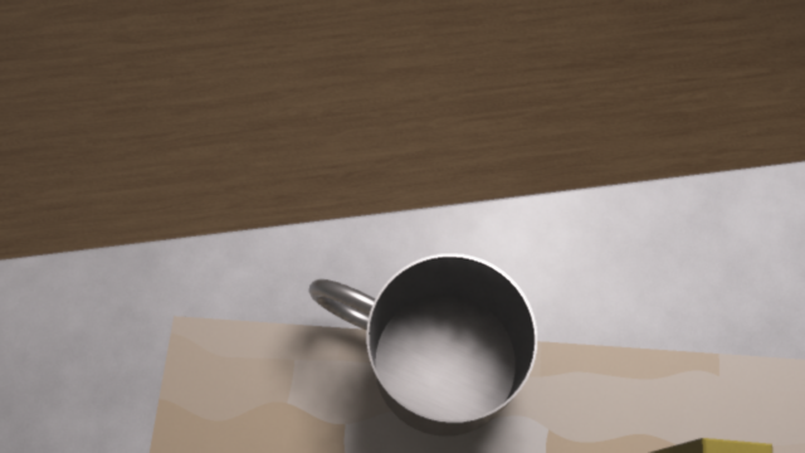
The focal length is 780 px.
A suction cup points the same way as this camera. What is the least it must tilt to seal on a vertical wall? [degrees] 69 degrees
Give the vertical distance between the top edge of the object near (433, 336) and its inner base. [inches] 2.9 inches
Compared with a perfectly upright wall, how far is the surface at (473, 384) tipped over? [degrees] 90 degrees
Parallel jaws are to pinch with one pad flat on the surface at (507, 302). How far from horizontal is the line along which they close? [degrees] 0 degrees
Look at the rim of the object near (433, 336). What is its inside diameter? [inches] 3.4 inches
